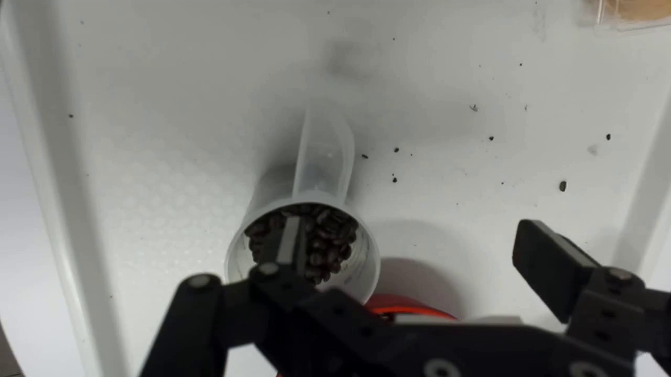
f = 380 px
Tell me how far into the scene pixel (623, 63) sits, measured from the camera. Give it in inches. 11in
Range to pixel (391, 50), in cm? 25cm
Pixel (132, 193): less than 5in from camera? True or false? False
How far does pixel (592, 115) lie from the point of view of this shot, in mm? 292mm
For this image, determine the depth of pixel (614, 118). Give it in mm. 296mm
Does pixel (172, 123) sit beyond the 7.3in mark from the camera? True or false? True
